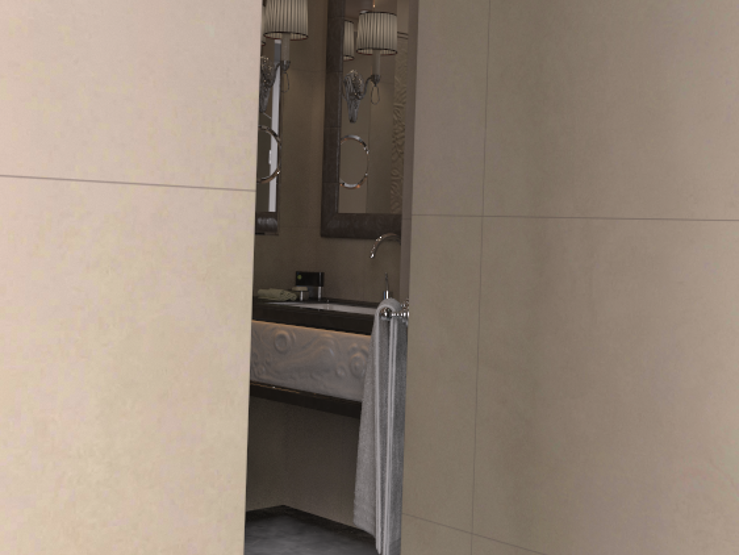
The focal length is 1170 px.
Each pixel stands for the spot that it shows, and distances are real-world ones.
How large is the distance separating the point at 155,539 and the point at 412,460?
1.37m

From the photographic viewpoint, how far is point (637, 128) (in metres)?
2.05

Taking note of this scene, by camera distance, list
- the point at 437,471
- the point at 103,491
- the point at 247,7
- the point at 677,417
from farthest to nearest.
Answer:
the point at 437,471 > the point at 677,417 > the point at 247,7 > the point at 103,491

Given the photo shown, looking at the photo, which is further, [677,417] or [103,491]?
[677,417]

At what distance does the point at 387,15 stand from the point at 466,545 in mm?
2572

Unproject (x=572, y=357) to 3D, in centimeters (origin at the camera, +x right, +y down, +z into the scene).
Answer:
(37, 15, 216)

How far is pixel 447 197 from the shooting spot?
2393mm

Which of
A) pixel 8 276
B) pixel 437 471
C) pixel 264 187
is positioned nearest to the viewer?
pixel 8 276

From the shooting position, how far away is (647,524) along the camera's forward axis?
6.69 feet

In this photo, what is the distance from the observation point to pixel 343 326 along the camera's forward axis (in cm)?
381

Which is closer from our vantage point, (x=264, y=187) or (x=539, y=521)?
(x=539, y=521)

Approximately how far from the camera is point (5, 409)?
1035 millimetres

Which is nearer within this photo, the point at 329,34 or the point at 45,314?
the point at 45,314

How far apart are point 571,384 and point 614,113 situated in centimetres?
50

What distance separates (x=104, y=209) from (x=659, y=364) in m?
1.21

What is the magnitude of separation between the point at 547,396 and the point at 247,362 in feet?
3.61

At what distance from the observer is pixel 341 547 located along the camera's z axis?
4180mm

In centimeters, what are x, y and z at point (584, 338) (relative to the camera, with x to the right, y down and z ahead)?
(39, 11, 214)

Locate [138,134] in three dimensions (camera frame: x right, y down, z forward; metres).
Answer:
(-0.22, -0.14, 1.11)

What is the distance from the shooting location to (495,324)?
2299 millimetres

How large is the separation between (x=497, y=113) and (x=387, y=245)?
2.18 m

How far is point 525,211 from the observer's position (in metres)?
2.24

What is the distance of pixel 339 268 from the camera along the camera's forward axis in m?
4.65
